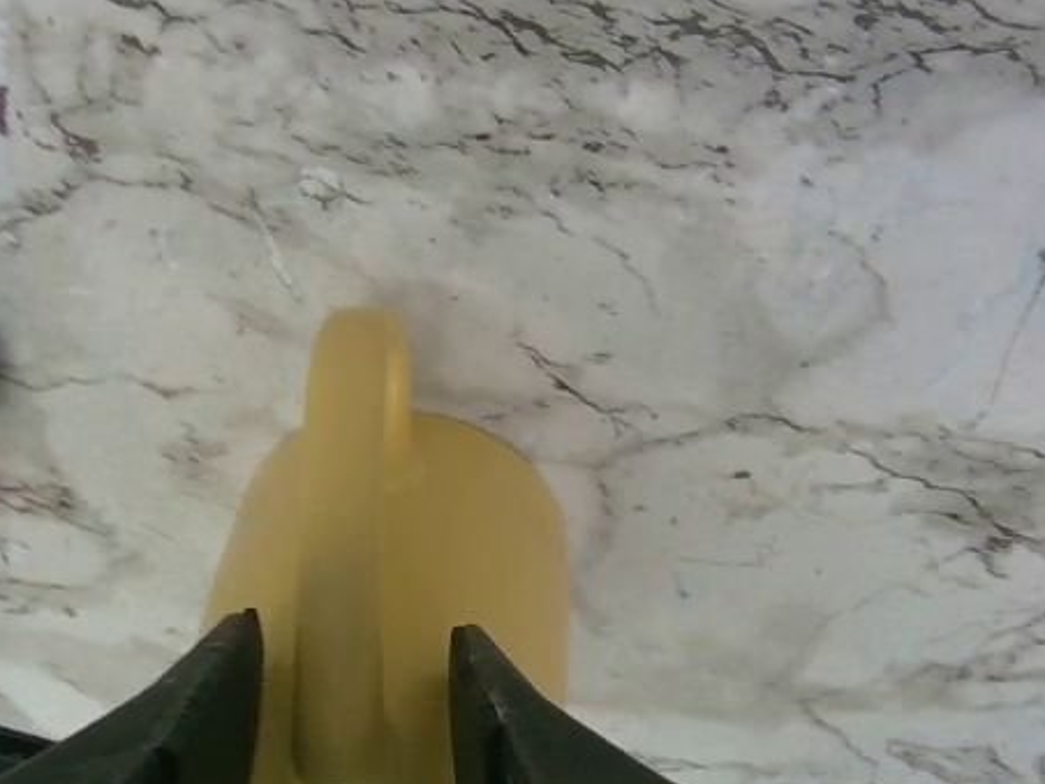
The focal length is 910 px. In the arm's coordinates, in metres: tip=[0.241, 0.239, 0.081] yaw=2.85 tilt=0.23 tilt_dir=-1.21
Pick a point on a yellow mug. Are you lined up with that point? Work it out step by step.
Yellow mug: at (396, 526)
Going straight down, the gripper lands at: (355, 641)
Error right in the image ~ 0.003 m
Error up in the image ~ 0.004 m
Image right, in the arm's axes = (cos(yaw), sin(yaw)) = (cos(2.85), sin(2.85)) = (-0.958, 0.287)
Image up, in the arm's axes = (-sin(yaw), cos(yaw)) = (-0.287, -0.958)
Move = error right * image right + error up * image up = 0.003 * (-0.958, 0.287) + 0.004 * (-0.287, -0.958) = (-0.004, -0.003) m
Target = tip + move = (0.241, 0.239) + (-0.004, -0.003) = (0.237, 0.236) m
Distance to move = sqrt((-0.004)**2 + (-0.003)**2) = 0.005 m
Lined up (within 0.02 m)? 0.005 < 0.02, so yes
